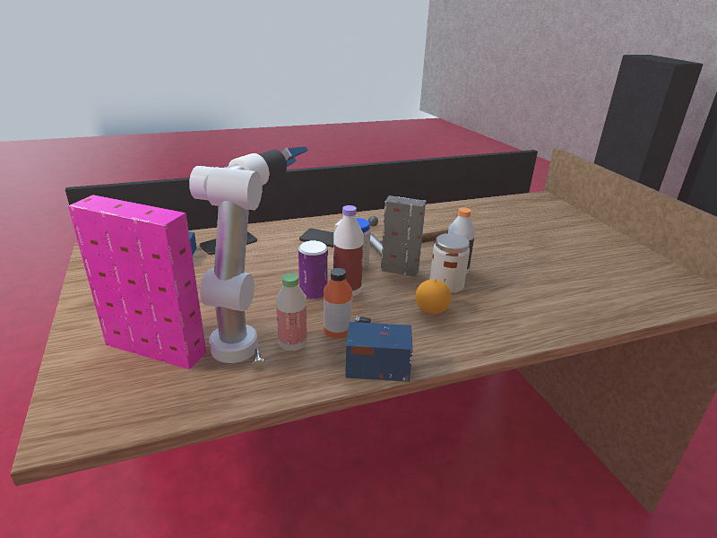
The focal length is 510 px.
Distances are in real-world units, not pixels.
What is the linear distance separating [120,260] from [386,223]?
60.0 cm

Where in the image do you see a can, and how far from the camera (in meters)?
(313,268), 1.119 meters

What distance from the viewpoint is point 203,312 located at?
1.11 metres

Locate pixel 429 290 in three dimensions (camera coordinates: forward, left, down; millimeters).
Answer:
(1092, -154, 45)

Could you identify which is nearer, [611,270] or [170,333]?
[170,333]

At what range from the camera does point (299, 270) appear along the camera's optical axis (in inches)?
44.95

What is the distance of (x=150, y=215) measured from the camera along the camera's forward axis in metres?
0.83

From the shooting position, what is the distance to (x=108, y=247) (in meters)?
0.86

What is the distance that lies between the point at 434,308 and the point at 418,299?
0.04 m

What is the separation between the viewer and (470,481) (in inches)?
65.55

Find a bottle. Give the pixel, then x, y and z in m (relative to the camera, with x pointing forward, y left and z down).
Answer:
[337, 305], at (1.001, 0.042, 0.072)

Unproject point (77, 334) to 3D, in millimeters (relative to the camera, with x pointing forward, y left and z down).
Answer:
(1024, 569, 133)

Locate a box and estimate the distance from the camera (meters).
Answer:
[378, 351], 0.905 meters

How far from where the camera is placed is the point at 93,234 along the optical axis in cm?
86.2

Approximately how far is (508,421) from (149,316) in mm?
1447

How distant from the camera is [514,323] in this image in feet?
3.64

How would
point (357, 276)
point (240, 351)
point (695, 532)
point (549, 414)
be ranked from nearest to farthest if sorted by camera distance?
point (240, 351)
point (357, 276)
point (695, 532)
point (549, 414)

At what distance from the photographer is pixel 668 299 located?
1215mm

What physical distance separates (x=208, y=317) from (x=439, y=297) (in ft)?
1.64

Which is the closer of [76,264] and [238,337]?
[238,337]
